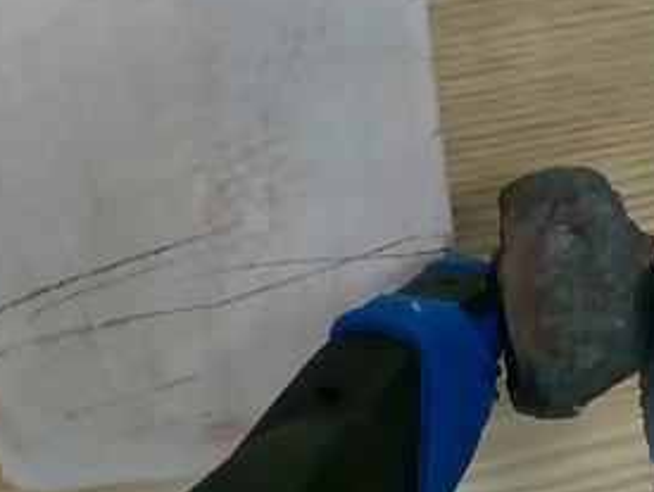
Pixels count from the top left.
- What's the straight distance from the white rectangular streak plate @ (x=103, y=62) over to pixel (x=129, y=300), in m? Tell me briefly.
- Close to 0.029 meters.
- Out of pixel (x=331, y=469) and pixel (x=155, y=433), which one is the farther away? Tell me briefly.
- I'd go with pixel (x=155, y=433).
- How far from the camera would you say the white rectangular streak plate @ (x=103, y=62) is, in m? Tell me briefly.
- Close to 0.102 meters.
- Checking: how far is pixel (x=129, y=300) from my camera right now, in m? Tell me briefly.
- The camera is 0.116 meters from pixel (x=129, y=300).
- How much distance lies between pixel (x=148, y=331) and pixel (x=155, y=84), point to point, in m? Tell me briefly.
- My estimate is 0.032 meters.
